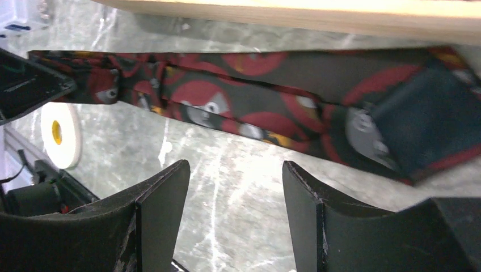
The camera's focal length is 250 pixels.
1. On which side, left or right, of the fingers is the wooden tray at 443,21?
right
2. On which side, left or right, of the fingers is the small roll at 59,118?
left
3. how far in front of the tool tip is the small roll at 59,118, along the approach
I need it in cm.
approximately 18.9 cm
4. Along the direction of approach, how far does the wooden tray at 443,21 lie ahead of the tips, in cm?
approximately 2.1 cm
